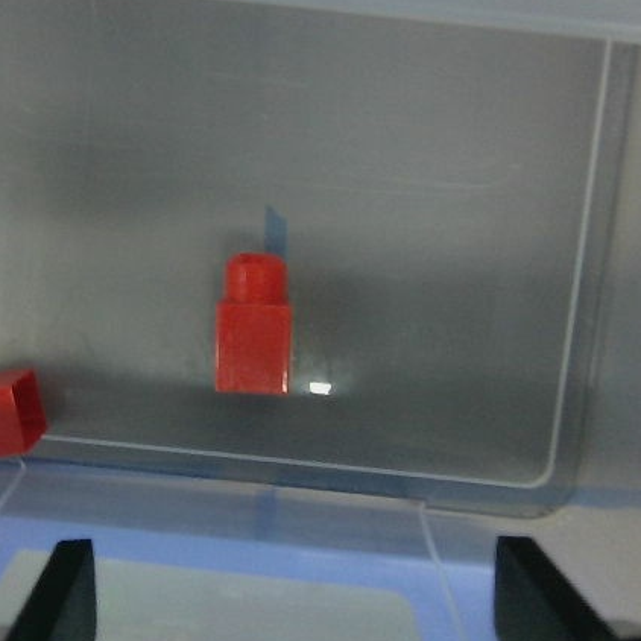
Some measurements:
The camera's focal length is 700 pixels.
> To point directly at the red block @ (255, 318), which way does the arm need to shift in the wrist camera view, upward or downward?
Up
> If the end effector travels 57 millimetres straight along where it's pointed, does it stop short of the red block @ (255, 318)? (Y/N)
Y
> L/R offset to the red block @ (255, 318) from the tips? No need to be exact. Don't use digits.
Eight millimetres left
